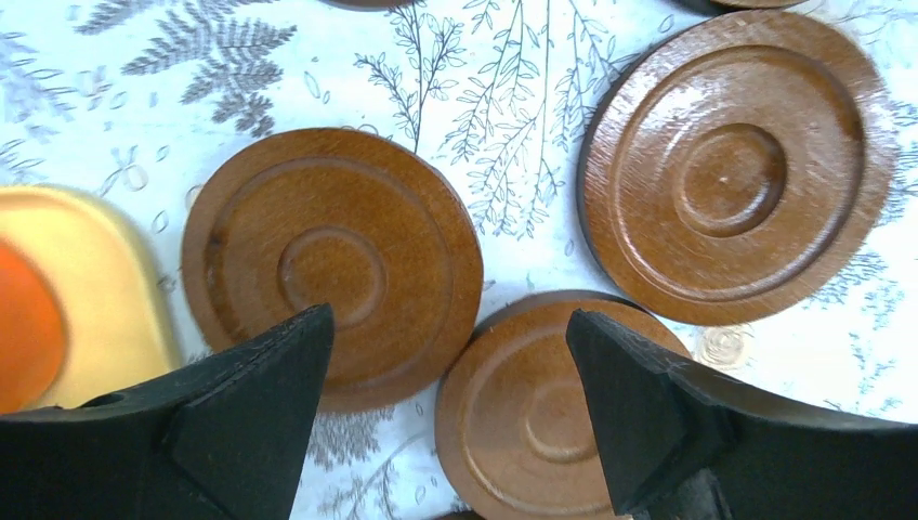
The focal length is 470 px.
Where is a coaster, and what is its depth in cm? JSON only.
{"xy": [329, 221], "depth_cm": 16.6}
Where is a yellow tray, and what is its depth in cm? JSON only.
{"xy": [78, 241], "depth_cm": 17.1}
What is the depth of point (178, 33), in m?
0.156
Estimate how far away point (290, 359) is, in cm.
11.3
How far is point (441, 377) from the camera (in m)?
0.191
